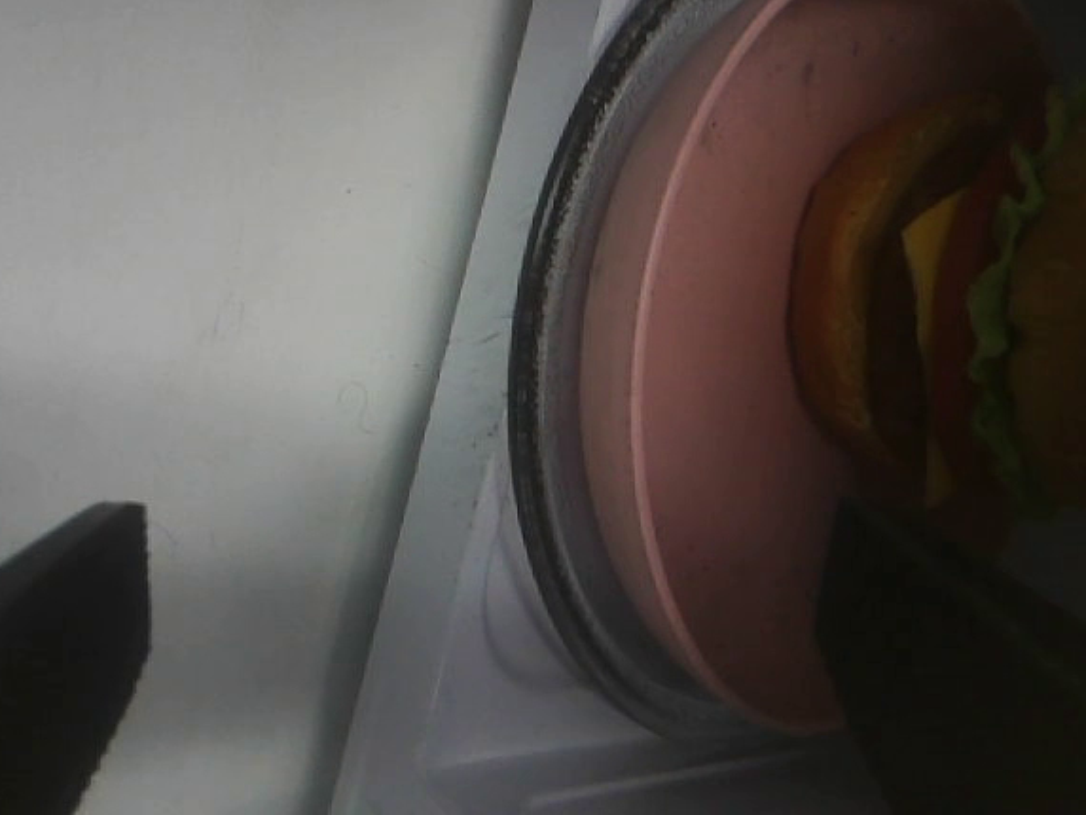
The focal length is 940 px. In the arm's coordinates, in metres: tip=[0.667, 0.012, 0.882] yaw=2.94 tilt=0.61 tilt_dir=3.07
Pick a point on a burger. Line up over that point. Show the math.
Burger: at (944, 283)
Spot straight below the gripper: (162, 328)
Gap right in the picture ≈ 0.154 m
Gap up in the picture ≈ 0.011 m
Picture right, in the arm's axes = (cos(yaw), sin(yaw)) = (cos(2.94), sin(2.94)) = (-0.980, 0.200)
Picture up, in the arm's axes = (-sin(yaw), cos(yaw)) = (-0.200, -0.980)
Move = gap right × picture right + gap up × picture up = 0.154 × (-0.980, 0.200) + 0.011 × (-0.200, -0.980) = (-0.153, 0.020) m
Goal = tip + move = (0.667, 0.012) + (-0.153, 0.020) = (0.514, 0.032) m
Distance to move = √((-0.153)² + 0.020²) = 0.154 m
Lined up already (within 0.02 m)? 0.154 ≥ 0.02, so no
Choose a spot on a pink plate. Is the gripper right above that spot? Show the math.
Pink plate: at (717, 482)
Spot straight below the gripper: (162, 328)
Gap right in the picture ≈ 0.130 m
Gap up in the picture ≈ -0.051 m
Picture right, in the arm's axes = (cos(yaw), sin(yaw)) = (cos(2.94), sin(2.94)) = (-0.980, 0.200)
Picture up, in the arm's axes = (-sin(yaw), cos(yaw)) = (-0.200, -0.980)
Move = gap right × picture right + gap up × picture up = 0.130 × (-0.980, 0.200) + (-0.051) × (-0.200, -0.980) = (-0.117, 0.076) m
Goal = tip + move = (0.667, 0.012) + (-0.117, 0.076) = (0.550, 0.088) m
Distance to move = √((-0.117)² + 0.076²) = 0.140 m
Lined up (within 0.02 m)? 0.140 ≥ 0.02, so no
